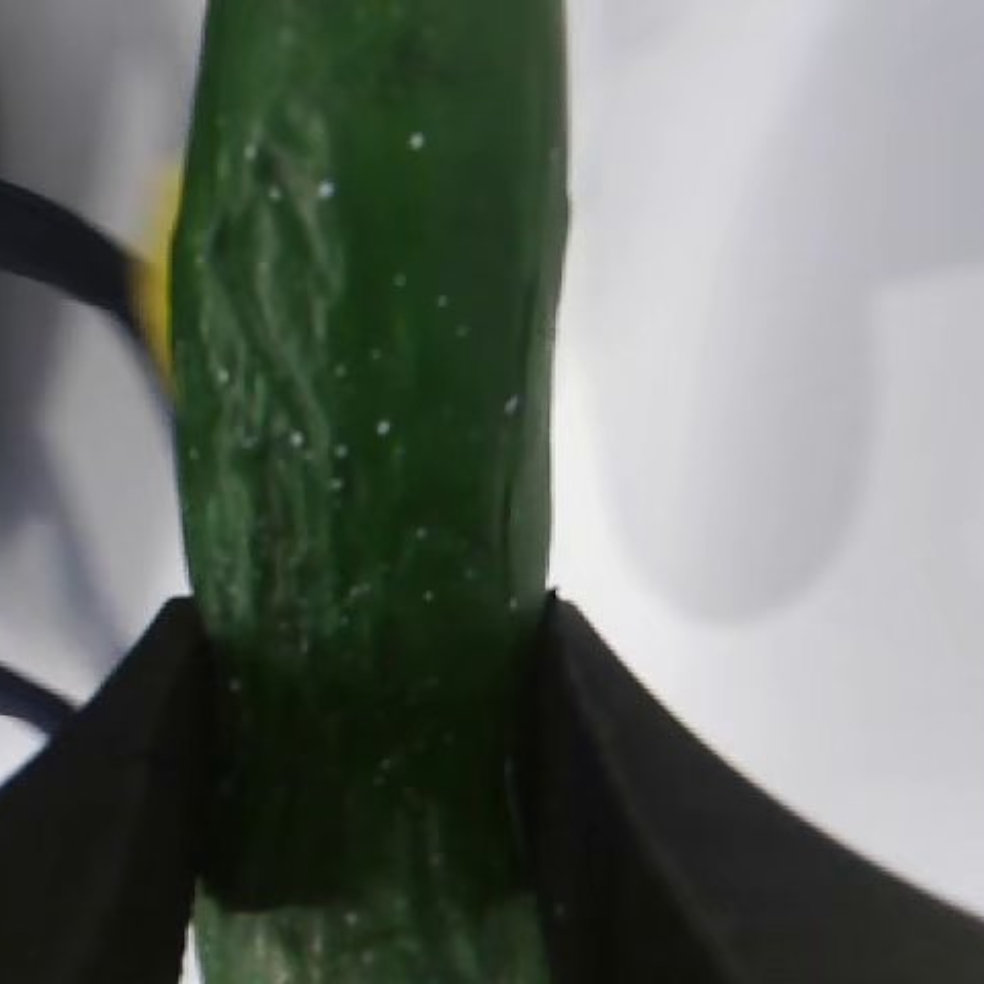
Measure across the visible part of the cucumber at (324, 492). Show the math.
Actual size ≈ 3.7 cm
Opposite edges: (181, 492), (548, 492)
Size in pixels = 548 - 181 = 367 px
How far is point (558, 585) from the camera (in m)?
0.197
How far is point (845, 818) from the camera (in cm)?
18.0
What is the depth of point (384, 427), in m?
0.092
